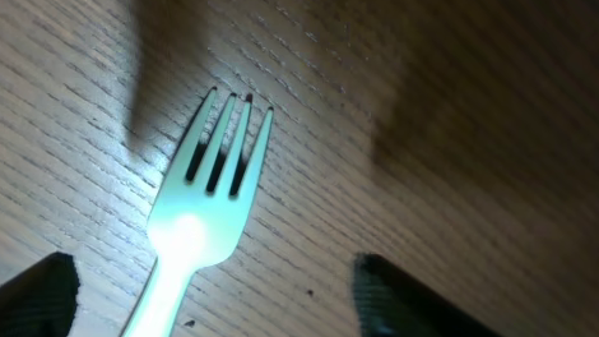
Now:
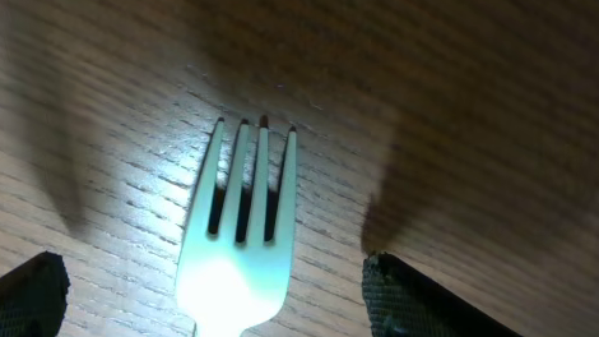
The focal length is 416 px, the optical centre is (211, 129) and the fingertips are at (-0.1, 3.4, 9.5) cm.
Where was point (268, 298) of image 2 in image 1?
[220, 247]
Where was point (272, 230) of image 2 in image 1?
[237, 187]
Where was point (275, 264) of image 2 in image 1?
[233, 219]
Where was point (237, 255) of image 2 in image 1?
[204, 205]
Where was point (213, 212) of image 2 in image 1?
[192, 163]
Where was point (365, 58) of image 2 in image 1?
[340, 61]
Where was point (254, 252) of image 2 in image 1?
[219, 202]
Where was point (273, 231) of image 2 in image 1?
[238, 189]
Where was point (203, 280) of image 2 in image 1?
[171, 222]
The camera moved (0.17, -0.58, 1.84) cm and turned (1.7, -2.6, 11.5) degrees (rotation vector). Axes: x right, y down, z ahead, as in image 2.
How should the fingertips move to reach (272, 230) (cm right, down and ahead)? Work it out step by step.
Same point in image 1: (237, 187)
Lens distortion: small
Without the rotation = (237, 187) rotated by (-1.7, 2.6, -11.5) degrees = (268, 192)
Parallax in y = 192 - 230 = -38 px
Pixels from centre = 192 - 129 = 63 px
Depth = (focal length * move down - pixels from centre * move ahead) / parallax = (416 * (-0.58) - 63 * 1.84) / (-38) = (-241.28 - 115.92) / (-38) = -357.2 / (-38) = 9.4 cm
Right of the camera = (x - centre x) * depth / focal length = (272 - 211) * 9.4 / 416 = 1.4 cm
Down from the camera = (y - centre y) * depth / focal length = (230 - 129) * 9.4 / 416 = 2.3 cm
From the fingertips = (right, down, depth) - fingertips = (1.4, 2.3, 9.4) - (-0.1, 3.4, 9.5) = (1.5, -1.1, -0.1) cm
Would closing now pinch that exact spot? maybe
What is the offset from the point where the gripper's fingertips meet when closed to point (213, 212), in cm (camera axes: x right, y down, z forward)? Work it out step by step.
Same point in image 1: (192, 163)
Lens distortion: small
Without the rotation = (192, 163) rotated by (-1.7, 2.6, -11.5) degrees = (219, 177)
Parallax in y = 177 - 212 = -35 px
Pixels from centre = 177 - 129 = 48 px
Depth = (focal length * move down - pixels from centre * move ahead) / parallax = (416 * (-0.58) - 48 * 1.84) / (-35) = (-241.28 - 88.32) / (-35) = -329.6 / (-35) = 9.4 cm
Right of the camera = (x - centre x) * depth / focal length = (213 - 211) * 9.4 / 416 = 0.0 cm
Down from the camera = (y - centre y) * depth / focal length = (212 - 129) * 9.4 / 416 = 1.9 cm
From the fingertips = (right, down, depth) - fingertips = (0.0, 1.9, 9.4) - (-0.1, 3.4, 9.5) = (0.1, -1.5, -0.1) cm
Would closing now pinch that exact spot? maybe
